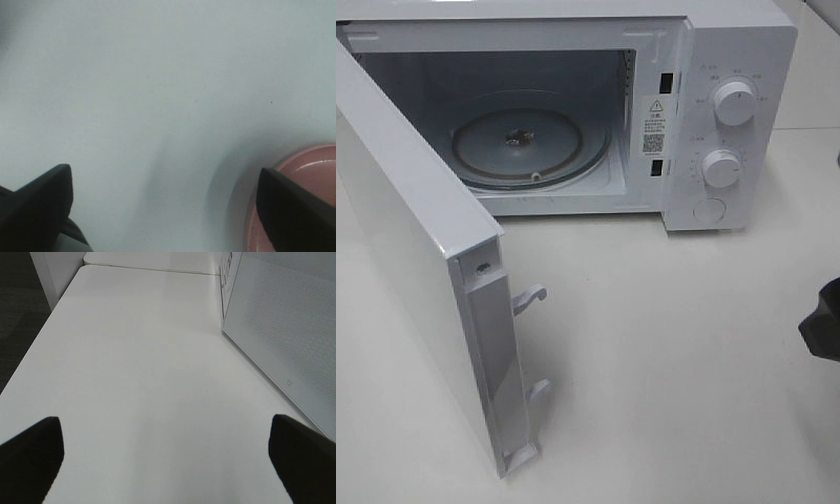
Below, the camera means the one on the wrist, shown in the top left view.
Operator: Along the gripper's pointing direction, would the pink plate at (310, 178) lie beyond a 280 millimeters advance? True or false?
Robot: false
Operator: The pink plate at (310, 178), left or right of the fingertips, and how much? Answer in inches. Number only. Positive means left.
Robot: -6.0
